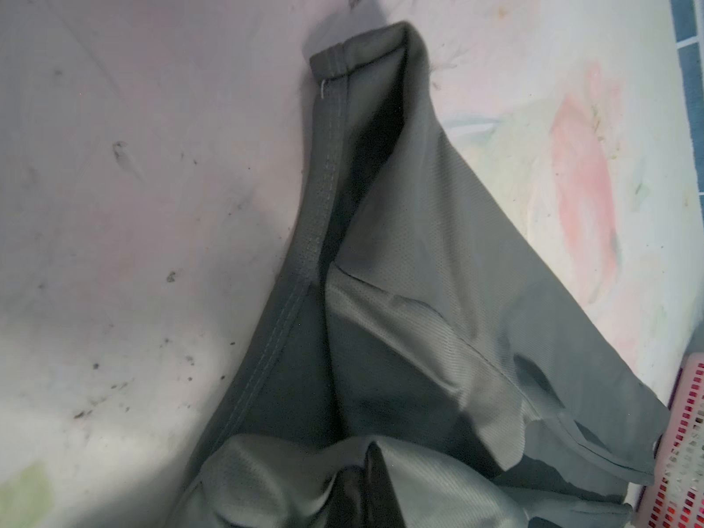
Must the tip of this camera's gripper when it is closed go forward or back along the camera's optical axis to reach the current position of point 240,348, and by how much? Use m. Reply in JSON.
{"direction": "forward", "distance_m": 0.025}

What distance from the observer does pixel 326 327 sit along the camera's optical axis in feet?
0.42

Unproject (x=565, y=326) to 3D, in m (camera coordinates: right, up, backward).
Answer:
(0.172, -0.048, -0.229)

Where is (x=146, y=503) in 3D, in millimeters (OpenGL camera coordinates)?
(-75, -81, -103)

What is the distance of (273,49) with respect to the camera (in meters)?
0.11

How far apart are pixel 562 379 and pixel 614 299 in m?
0.11

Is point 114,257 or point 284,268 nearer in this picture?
point 114,257

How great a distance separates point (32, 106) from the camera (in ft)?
0.28

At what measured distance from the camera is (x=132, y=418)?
100mm

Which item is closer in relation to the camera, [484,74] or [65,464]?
[65,464]

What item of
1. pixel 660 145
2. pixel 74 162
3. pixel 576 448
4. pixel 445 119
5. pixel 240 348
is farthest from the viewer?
pixel 660 145

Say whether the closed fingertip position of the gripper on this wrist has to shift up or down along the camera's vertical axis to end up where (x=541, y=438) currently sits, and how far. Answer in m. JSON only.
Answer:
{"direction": "down", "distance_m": 0.078}

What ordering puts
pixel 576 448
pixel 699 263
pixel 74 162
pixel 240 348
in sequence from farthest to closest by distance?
pixel 699 263 > pixel 576 448 > pixel 240 348 > pixel 74 162

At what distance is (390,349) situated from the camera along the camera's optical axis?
133 mm

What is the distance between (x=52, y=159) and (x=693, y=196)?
57.5 cm

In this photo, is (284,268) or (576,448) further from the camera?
(576,448)

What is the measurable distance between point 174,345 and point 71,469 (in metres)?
0.05

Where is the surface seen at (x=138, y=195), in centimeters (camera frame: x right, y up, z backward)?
(-6.6, 2.0, -9.6)

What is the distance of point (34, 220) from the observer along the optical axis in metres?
0.09

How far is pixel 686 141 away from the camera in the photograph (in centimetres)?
32.1

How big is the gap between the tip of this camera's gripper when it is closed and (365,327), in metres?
0.05

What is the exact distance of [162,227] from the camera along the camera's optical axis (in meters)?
0.10

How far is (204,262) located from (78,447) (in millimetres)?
67

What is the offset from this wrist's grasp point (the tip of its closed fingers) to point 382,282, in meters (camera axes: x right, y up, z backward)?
(0.010, 0.051, -0.029)

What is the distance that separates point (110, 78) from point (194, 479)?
129 millimetres

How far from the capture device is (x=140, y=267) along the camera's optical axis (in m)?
0.10

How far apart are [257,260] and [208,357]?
0.04 meters
